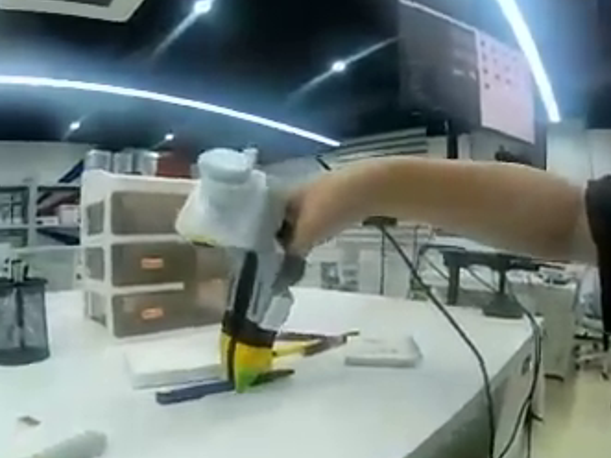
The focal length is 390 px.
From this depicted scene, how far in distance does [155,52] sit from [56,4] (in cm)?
149.4

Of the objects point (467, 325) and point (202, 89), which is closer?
point (467, 325)

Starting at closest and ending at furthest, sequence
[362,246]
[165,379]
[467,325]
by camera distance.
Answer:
[165,379] < [467,325] < [362,246]

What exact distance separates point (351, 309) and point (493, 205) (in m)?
0.549

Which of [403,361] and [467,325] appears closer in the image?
[403,361]

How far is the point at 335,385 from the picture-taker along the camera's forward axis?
1.139ft

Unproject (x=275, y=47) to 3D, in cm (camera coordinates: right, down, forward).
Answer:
(-22.0, -176.1, 346.2)

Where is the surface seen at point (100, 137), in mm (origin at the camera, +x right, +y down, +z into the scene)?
(-2927, -1464, 5086)

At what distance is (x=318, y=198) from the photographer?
1.034 feet

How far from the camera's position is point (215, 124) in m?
5.352

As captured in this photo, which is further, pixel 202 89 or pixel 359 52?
pixel 202 89

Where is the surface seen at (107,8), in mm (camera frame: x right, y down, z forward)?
(-1172, -1504, 2002)

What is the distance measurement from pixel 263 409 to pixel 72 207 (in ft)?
17.333

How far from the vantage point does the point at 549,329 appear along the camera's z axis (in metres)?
2.328

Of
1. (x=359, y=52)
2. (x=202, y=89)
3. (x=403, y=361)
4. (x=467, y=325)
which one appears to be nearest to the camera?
(x=403, y=361)

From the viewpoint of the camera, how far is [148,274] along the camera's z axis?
49.4 centimetres

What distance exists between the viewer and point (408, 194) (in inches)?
12.36

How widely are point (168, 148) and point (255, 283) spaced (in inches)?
228.65

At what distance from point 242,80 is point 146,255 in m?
4.010

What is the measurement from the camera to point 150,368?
12.84 inches

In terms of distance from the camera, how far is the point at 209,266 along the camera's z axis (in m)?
0.571

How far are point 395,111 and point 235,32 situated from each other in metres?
2.621

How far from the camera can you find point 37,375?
0.308 meters
